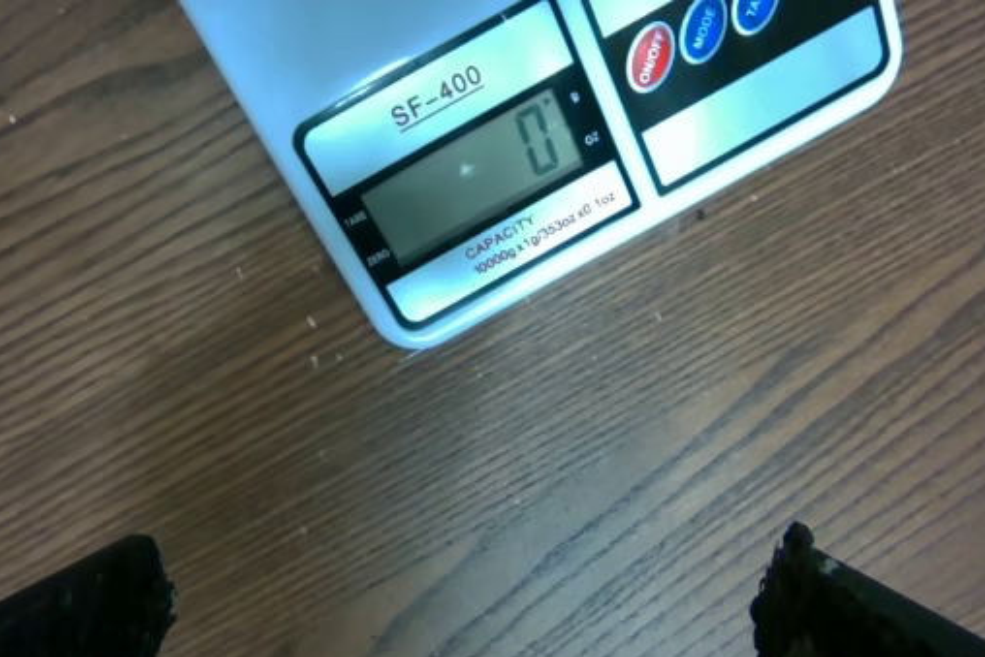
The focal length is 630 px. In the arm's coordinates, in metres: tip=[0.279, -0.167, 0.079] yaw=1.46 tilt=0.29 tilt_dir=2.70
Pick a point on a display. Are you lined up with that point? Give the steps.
Display: pixel (464, 185)
Where the gripper would land: (445, 410)
Offset right in the picture: about 0.004 m
Offset up in the picture: about 0.062 m
Picture right, in the arm's axes = (cos(yaw), sin(yaw)) = (cos(1.46), sin(1.46)) = (0.111, 0.994)
Picture up, in the arm's axes = (-sin(yaw), cos(yaw)) = (-0.994, 0.111)
Move = offset right * picture right + offset up * picture up = 0.004 * (0.111, 0.994) + 0.062 * (-0.994, 0.111) = (-0.061, 0.011) m
Goal = tip + move = (0.279, -0.167) + (-0.061, 0.011) = (0.218, -0.156) m
Distance to move = sqrt((-0.061)^2 + 0.011^2) = 0.062 m
Lined up (within 0.02 m)? 0.062 >= 0.02, so no
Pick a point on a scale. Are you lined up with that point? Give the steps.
Scale: pixel (495, 132)
Where the gripper would land: (445, 410)
Offset right in the picture: about 0.011 m
Offset up in the picture: about 0.075 m
Picture right, in the arm's axes = (cos(yaw), sin(yaw)) = (cos(1.46), sin(1.46)) = (0.111, 0.994)
Picture up, in the arm's axes = (-sin(yaw), cos(yaw)) = (-0.994, 0.111)
Move = offset right * picture right + offset up * picture up = 0.011 * (0.111, 0.994) + 0.075 * (-0.994, 0.111) = (-0.073, 0.019) m
Goal = tip + move = (0.279, -0.167) + (-0.073, 0.019) = (0.206, -0.148) m
Distance to move = sqrt((-0.073)^2 + 0.019^2) = 0.075 m
Lined up (within 0.02 m)? 0.075 >= 0.02, so no
